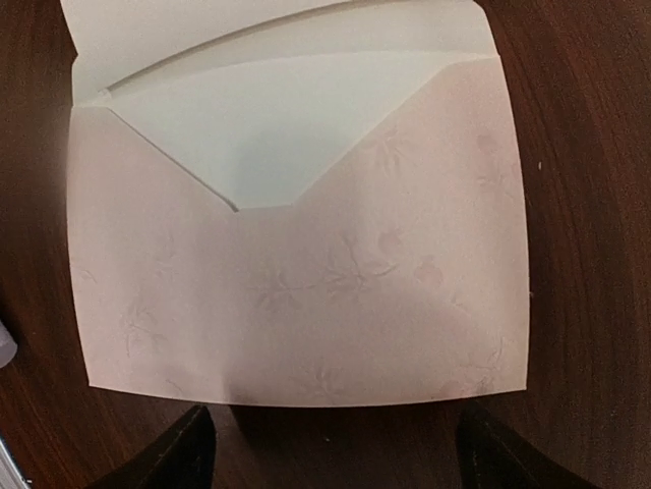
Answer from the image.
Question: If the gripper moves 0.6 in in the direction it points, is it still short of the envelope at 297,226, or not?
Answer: Yep.

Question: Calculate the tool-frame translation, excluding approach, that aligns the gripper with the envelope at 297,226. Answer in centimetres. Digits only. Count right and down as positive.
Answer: [-1.1, -5.1]

